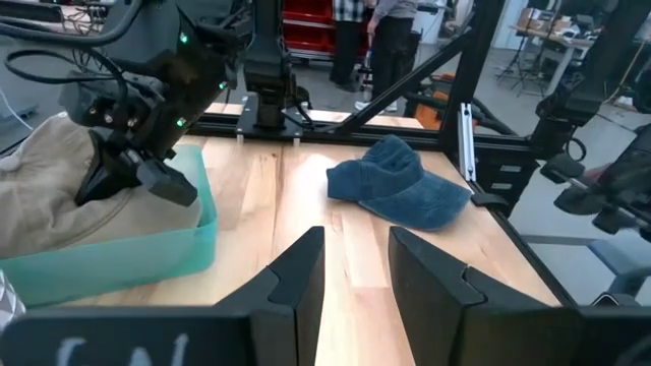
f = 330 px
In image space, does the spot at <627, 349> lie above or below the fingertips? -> Below
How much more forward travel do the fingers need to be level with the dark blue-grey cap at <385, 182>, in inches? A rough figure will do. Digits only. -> 14
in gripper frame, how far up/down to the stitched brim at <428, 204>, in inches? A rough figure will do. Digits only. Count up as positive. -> -5
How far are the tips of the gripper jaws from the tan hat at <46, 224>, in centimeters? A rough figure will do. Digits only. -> 30
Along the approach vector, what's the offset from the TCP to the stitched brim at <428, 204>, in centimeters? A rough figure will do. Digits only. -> 34
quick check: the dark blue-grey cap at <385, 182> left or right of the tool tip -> right
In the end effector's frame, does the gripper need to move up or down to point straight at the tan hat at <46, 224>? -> down
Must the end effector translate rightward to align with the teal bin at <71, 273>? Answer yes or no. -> No
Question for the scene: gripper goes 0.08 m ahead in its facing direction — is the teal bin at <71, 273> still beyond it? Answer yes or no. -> Yes
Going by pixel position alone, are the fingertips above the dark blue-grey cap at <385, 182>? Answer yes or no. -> No
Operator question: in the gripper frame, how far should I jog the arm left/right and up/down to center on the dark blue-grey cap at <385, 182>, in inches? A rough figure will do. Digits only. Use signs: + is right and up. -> 3, -4
